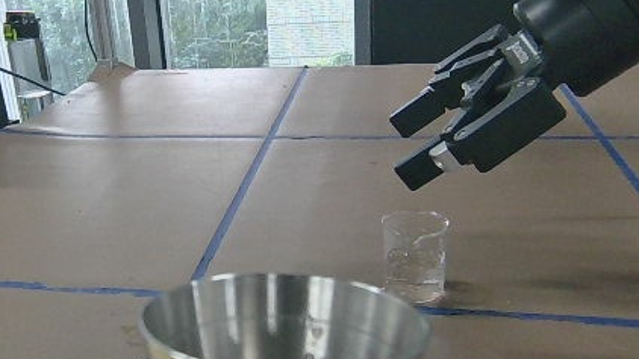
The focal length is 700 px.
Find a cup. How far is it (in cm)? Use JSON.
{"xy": [414, 265], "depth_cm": 54.0}
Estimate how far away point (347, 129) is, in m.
0.944
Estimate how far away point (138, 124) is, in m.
1.032
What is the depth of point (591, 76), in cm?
42.4
